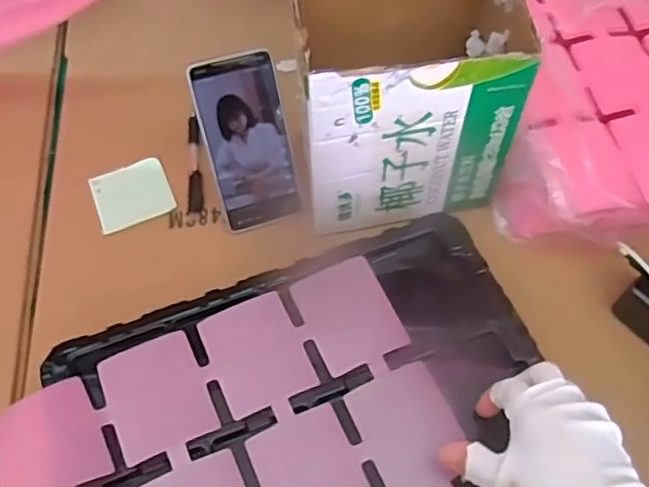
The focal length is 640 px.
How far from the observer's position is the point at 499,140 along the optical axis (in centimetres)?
56.5

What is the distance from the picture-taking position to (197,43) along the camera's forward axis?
86.2 cm

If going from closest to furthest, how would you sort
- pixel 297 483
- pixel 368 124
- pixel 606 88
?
pixel 297 483, pixel 368 124, pixel 606 88

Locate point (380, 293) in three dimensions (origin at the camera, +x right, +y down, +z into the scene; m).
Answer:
(0.047, 0.042, 0.541)

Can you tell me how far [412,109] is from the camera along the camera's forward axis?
0.518 metres

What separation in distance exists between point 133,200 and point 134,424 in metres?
0.265

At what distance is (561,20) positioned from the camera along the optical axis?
2.273 feet

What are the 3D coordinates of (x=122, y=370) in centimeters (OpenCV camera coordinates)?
(-15.9, 10.0, 50.9)

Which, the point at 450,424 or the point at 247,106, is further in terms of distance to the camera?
the point at 247,106

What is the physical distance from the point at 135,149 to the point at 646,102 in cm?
53.0

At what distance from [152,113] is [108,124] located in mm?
50

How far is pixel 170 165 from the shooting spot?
2.252 feet

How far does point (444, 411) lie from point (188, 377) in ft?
0.658

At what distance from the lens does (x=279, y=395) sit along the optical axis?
1.634 ft

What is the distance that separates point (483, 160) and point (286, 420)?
0.959 feet

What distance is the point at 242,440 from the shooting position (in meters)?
0.483

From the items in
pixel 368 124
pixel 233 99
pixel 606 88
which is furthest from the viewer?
pixel 606 88

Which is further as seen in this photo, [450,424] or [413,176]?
[413,176]

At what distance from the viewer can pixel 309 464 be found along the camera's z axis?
1.550ft

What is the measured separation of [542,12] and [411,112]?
0.972 feet

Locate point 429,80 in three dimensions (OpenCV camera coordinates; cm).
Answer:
(7.9, -12.3, 48.7)

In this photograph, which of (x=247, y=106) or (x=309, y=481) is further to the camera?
(x=247, y=106)

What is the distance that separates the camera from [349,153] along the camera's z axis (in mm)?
544
